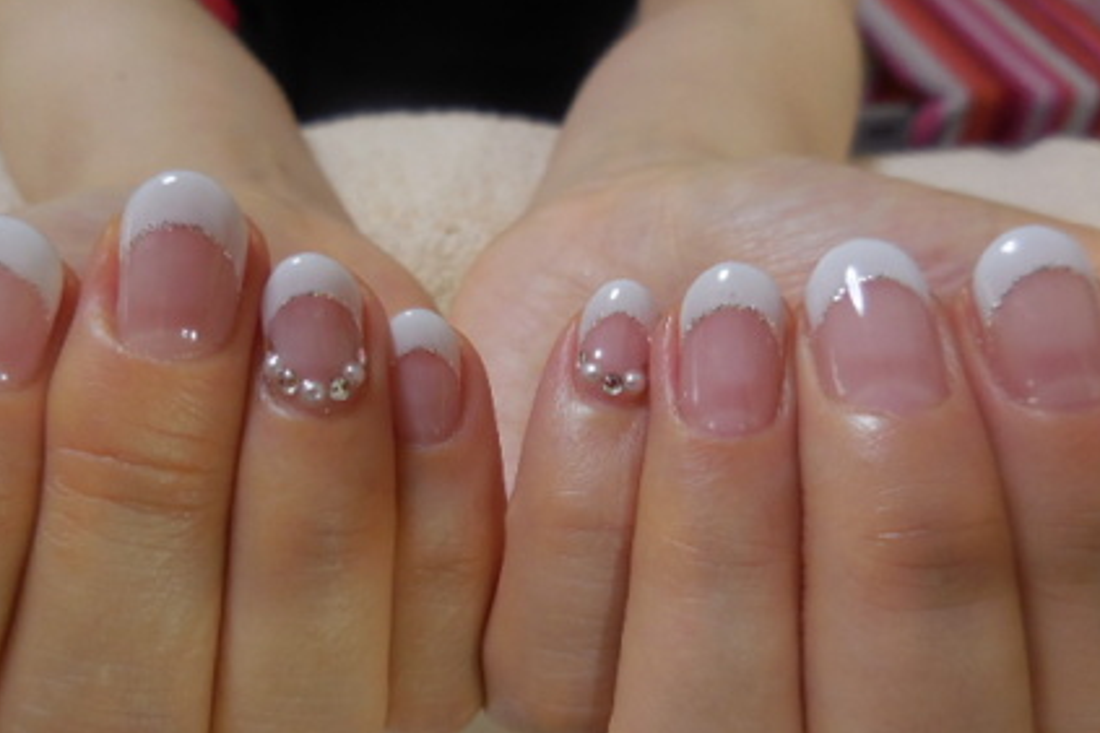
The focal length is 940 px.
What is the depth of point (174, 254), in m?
0.090
